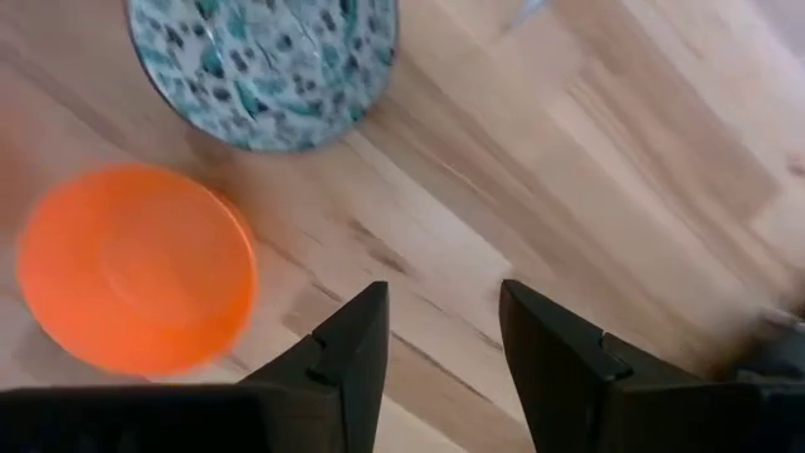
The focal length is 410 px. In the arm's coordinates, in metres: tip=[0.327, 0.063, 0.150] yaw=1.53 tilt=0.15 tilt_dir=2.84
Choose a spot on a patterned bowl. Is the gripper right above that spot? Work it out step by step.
Patterned bowl: pixel (269, 68)
Where the gripper would land: (415, 202)
Offset right in the image ≈ -0.085 m
Offset up in the image ≈ 0.082 m
Image right, in the arm's axes = (cos(yaw), sin(yaw)) = (cos(1.53), sin(1.53)) = (0.041, 0.999)
Image up, in the arm's axes = (-sin(yaw), cos(yaw)) = (-0.999, 0.041)
Move = offset right × image right + offset up × image up = -0.085 × (0.041, 0.999) + 0.082 × (-0.999, 0.041) = (-0.085, -0.082) m
Goal = tip + move = (0.327, 0.063) + (-0.085, -0.082) = (0.242, -0.019) m
Length of the move = √((-0.085)² + (-0.082)²) = 0.118 m
Lined up (within 0.02 m)? 0.118 ≥ 0.02, so no
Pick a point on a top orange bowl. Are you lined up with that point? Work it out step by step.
Top orange bowl: pixel (138, 274)
Where the gripper would land: (415, 202)
Offset right in the image ≈ -0.170 m
Offset up in the image ≈ -0.039 m
Image right, in the arm's axes = (cos(yaw), sin(yaw)) = (cos(1.53), sin(1.53)) = (0.041, 0.999)
Image up, in the arm's axes = (-sin(yaw), cos(yaw)) = (-0.999, 0.041)
Move = offset right × image right + offset up × image up = -0.170 × (0.041, 0.999) + (-0.039) × (-0.999, 0.041) = (0.032, -0.171) m
Goal = tip + move = (0.327, 0.063) + (0.032, -0.171) = (0.359, -0.108) m
Length of the move = √(0.032² + (-0.171)²) = 0.174 m
Lined up (within 0.02 m)? 0.174 ≥ 0.02, so no
